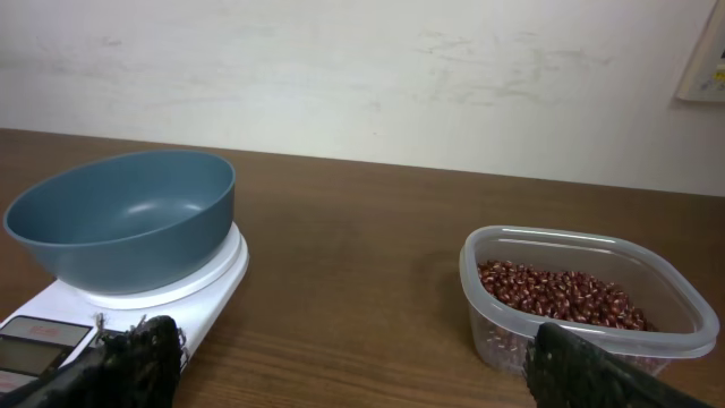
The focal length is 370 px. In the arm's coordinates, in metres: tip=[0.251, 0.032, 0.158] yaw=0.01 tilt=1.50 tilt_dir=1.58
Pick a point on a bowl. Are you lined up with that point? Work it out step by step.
Bowl: at (121, 222)
Spot straight below the gripper: below the image
Error right in the image ≈ -0.238 m
Error up in the image ≈ 0.244 m
Image right, in the arm's axes = (cos(yaw), sin(yaw)) = (cos(0.01), sin(0.01)) = (1.000, 0.010)
Image up, in the arm's axes = (-sin(yaw), cos(yaw)) = (-0.010, 1.000)
Move = error right * image right + error up * image up = -0.238 * (1.000, 0.010) + 0.244 * (-0.010, 1.000) = (-0.240, 0.242) m
Target = tip + move = (0.251, 0.032) + (-0.240, 0.242) = (0.011, 0.274) m
Distance to move = sqrt((-0.240)^2 + 0.242^2) = 0.341 m
Lined up (within 0.02 m)? 0.341 >= 0.02, so no
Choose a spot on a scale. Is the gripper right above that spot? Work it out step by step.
Scale: at (49, 332)
Spot straight below the gripper: below the image
Error right in the image ≈ -0.233 m
Error up in the image ≈ 0.127 m
Image right, in the arm's axes = (cos(yaw), sin(yaw)) = (cos(0.01), sin(0.01)) = (1.000, 0.010)
Image up, in the arm's axes = (-sin(yaw), cos(yaw)) = (-0.010, 1.000)
Move = error right * image right + error up * image up = -0.233 * (1.000, 0.010) + 0.127 * (-0.010, 1.000) = (-0.234, 0.125) m
Target = tip + move = (0.251, 0.032) + (-0.234, 0.125) = (0.017, 0.157) m
Distance to move = sqrt((-0.234)^2 + 0.125^2) = 0.265 m
Lined up (within 0.02 m)? 0.265 >= 0.02, so no
